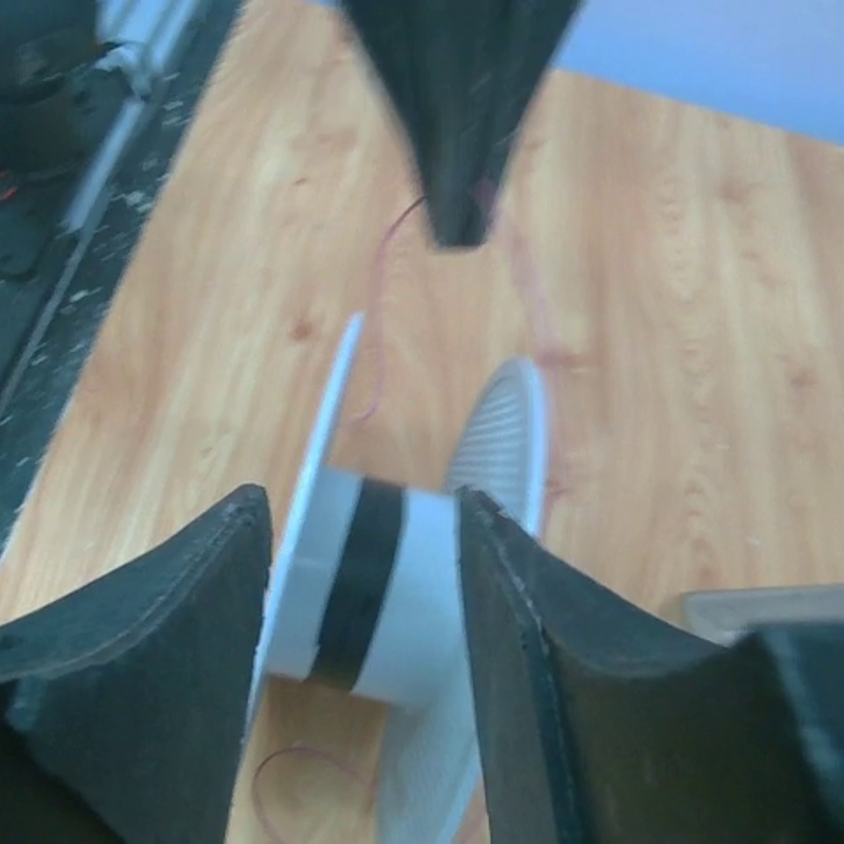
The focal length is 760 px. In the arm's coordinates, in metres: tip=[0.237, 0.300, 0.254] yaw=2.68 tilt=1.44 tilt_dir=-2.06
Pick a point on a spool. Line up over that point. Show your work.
Spool: at (361, 633)
Going straight down, the gripper lands at: (290, 672)
Error right in the picture ≈ 0.021 m
Error up in the picture ≈ 0.011 m
Picture right, in the arm's axes = (cos(yaw), sin(yaw)) = (cos(2.68), sin(2.68)) = (-0.895, 0.445)
Picture up, in the arm's axes = (-sin(yaw), cos(yaw)) = (-0.445, -0.895)
Move = error right × picture right + error up × picture up = 0.021 × (-0.895, 0.445) + 0.011 × (-0.445, -0.895) = (-0.024, 0.000) m
Goal = tip + move = (0.237, 0.300) + (-0.024, 0.000) = (0.213, 0.300) m
Distance to move = √((-0.024)² + 0.000²) = 0.024 m
Lined up already (within 0.02 m)? 0.024 ≥ 0.02, so no
